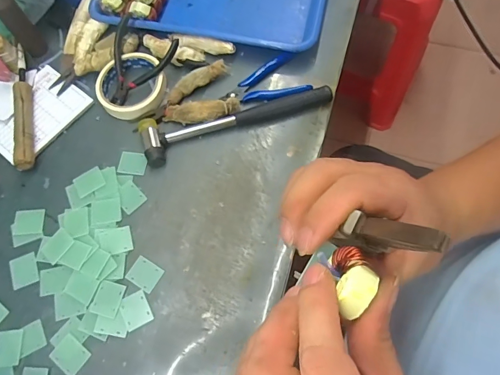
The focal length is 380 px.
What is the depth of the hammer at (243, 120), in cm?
47.8
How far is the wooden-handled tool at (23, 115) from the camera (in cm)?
49.8
